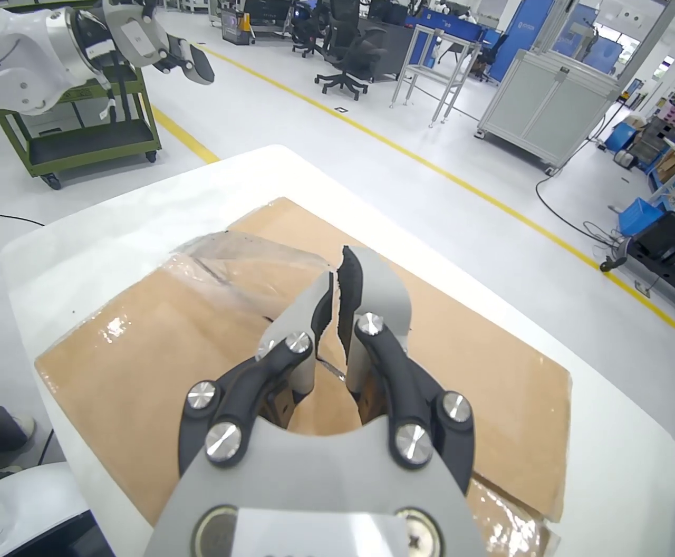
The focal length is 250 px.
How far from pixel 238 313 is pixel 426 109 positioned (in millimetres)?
3758

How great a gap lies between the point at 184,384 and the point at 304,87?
3.420 m

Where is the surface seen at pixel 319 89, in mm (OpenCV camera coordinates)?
(-50, -2114, 2822)

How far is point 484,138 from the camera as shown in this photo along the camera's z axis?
279.4 centimetres

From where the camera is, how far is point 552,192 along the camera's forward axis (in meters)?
2.233

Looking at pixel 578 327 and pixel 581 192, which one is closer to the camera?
pixel 578 327

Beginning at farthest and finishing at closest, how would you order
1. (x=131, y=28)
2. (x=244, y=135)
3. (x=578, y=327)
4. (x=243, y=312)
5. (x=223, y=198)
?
(x=244, y=135) > (x=578, y=327) > (x=223, y=198) > (x=131, y=28) > (x=243, y=312)

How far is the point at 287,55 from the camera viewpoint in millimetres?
3529

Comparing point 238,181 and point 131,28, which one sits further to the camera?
point 238,181

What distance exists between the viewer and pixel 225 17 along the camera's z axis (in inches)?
134.93

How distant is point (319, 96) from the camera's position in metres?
2.677

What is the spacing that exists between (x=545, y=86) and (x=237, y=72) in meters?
3.215

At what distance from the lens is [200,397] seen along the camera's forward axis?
0.236 ft

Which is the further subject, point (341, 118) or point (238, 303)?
point (341, 118)

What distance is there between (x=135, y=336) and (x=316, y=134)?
7.550ft

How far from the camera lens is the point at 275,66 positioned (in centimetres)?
308.4

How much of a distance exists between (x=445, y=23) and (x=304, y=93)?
5.150 ft

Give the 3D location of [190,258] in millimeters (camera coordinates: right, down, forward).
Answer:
(-108, -12, 205)

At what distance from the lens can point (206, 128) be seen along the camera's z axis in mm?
1882

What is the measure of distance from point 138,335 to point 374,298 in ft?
0.525

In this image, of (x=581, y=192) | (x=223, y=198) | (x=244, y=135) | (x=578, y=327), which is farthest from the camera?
(x=581, y=192)

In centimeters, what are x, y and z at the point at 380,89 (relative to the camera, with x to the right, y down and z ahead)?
(75.2, -242.9, 321.3)

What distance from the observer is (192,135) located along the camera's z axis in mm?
1793
